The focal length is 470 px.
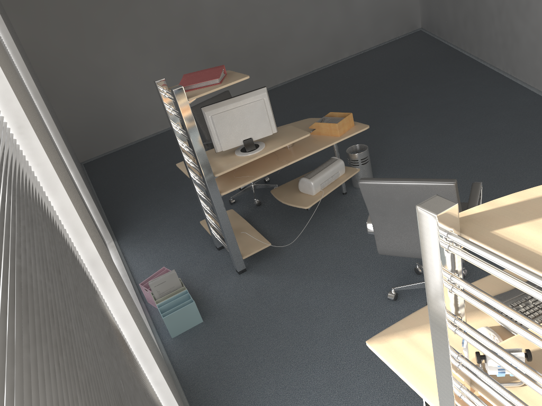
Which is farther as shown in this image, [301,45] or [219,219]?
[301,45]

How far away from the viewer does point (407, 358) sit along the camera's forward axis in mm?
1813

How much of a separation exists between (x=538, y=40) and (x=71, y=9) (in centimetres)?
600

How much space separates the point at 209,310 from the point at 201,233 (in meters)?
1.16

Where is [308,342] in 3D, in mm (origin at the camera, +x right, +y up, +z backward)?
(238, -893, -2994)

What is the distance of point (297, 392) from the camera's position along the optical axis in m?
2.69

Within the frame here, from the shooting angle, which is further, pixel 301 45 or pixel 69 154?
pixel 301 45

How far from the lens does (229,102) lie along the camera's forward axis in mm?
3511

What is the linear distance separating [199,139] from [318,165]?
7.16 feet

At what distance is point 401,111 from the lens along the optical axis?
5.96 m

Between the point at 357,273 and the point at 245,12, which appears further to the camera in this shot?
the point at 245,12

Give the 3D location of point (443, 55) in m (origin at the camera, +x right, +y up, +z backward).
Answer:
(2.78, 2.38, -7.57)

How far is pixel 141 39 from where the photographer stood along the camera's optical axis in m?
7.16

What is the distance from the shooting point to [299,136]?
12.0 ft

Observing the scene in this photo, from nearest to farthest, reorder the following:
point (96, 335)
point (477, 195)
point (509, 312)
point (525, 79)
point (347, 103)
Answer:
1. point (509, 312)
2. point (96, 335)
3. point (477, 195)
4. point (525, 79)
5. point (347, 103)

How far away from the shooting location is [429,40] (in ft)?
28.1

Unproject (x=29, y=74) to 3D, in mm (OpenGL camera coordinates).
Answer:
(-2034, 1081, -3952)

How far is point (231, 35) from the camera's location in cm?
776

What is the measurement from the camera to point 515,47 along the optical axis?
5.73 meters

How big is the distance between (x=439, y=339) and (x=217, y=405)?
1773 millimetres

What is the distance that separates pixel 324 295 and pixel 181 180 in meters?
3.04

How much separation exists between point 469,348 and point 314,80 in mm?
6930

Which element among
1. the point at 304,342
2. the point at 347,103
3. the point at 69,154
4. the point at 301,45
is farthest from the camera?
the point at 301,45
